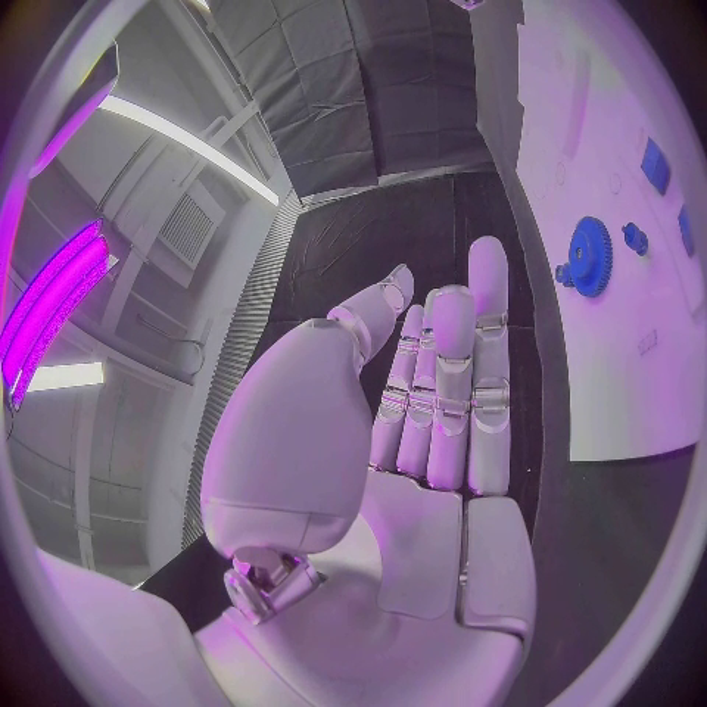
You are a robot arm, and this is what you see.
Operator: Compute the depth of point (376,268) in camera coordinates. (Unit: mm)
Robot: 876mm
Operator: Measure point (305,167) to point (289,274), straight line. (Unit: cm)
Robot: 58.2cm
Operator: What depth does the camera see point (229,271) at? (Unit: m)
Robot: 1.538m
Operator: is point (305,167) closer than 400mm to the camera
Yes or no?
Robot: no
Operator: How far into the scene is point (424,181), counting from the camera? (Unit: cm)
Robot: 94.1cm
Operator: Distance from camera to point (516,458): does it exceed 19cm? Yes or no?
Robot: yes
